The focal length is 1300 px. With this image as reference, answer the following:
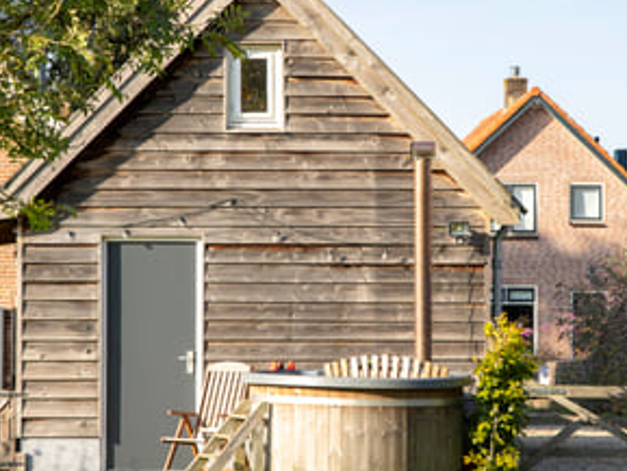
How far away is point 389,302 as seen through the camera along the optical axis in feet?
52.3

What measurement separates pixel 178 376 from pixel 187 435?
819 mm

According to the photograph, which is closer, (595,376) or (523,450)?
(523,450)

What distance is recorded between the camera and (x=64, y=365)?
624 inches

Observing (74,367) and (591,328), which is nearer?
(74,367)

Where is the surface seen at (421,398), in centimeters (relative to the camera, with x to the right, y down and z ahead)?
(114, 171, 1351)

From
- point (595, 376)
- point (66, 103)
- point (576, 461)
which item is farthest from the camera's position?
point (595, 376)

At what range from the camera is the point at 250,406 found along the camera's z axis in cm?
1401

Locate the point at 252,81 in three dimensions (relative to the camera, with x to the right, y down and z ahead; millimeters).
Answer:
(-756, -1924, 16309)

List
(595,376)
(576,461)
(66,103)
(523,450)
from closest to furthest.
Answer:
1. (66,103)
2. (523,450)
3. (576,461)
4. (595,376)

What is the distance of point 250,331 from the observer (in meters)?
16.0

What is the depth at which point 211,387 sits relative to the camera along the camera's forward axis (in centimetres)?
1548

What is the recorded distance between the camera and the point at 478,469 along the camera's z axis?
45.8ft

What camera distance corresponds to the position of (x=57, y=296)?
1587 cm

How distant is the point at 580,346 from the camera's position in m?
27.1

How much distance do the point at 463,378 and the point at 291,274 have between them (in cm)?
303

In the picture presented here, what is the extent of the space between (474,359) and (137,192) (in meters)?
4.60

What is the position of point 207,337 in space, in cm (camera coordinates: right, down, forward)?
(-130, 125, 1595)

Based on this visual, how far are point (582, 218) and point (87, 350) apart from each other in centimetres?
2985

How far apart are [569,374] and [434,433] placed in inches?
615

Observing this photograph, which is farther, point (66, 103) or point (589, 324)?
point (589, 324)

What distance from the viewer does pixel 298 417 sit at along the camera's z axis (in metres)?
13.6

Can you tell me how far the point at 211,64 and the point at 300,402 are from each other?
4.79 meters
